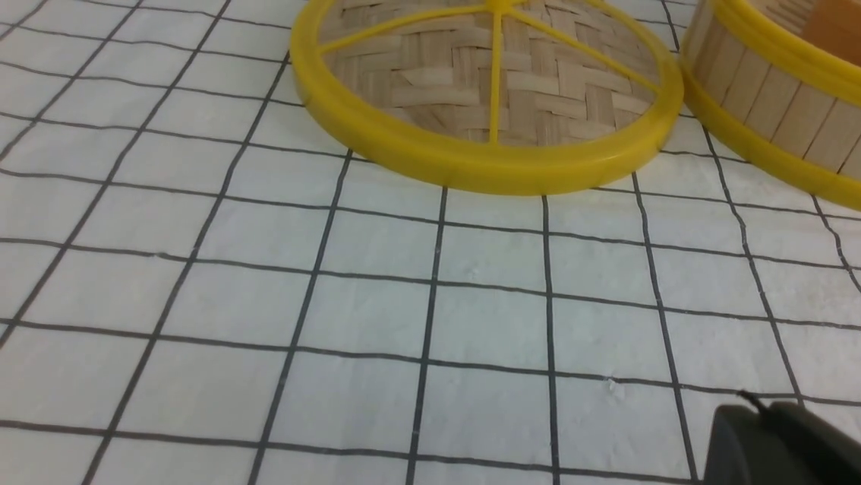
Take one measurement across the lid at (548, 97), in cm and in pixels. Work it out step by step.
True span ≈ 20.5 cm
Edge pixels: (301, 97), (682, 97)
Span in the image = 682 − 301 = 381 px
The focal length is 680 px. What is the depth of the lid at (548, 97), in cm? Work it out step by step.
Depth = focal length × true span / span in the image = 680 × 20.5 / 381 = 36.6 cm
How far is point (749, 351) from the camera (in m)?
0.277
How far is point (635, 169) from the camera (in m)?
0.354
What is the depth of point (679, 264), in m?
0.307
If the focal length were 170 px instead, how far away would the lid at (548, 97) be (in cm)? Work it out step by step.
Depth = focal length × true span / span in the image = 170 × 20.5 / 381 = 9.1 cm
